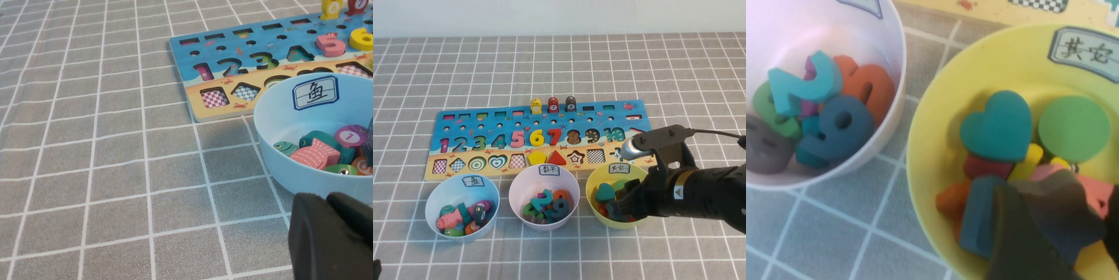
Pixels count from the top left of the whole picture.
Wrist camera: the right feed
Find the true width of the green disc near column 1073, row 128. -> 1.3 inches
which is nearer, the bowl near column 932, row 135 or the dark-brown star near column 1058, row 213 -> the dark-brown star
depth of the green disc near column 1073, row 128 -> 6.9 inches
